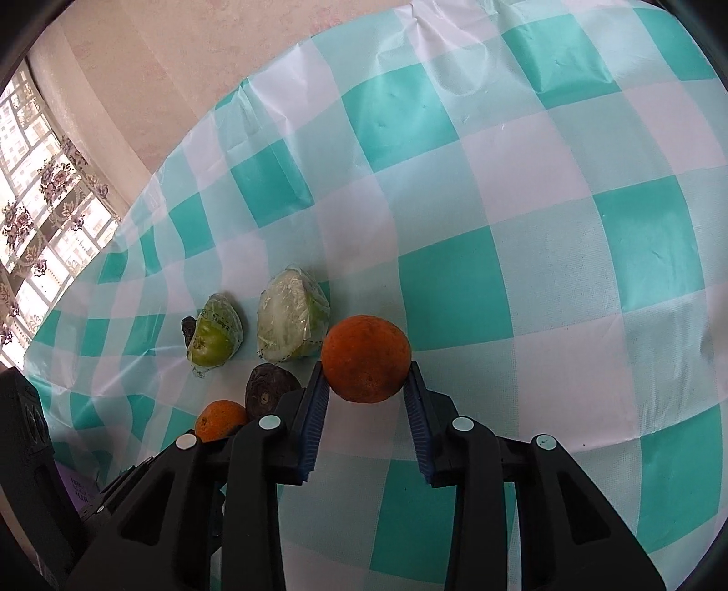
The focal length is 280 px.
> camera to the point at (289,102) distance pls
15.1 cm
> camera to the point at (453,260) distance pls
14.0 cm
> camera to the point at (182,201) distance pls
22.1 cm
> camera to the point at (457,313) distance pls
13.6 cm
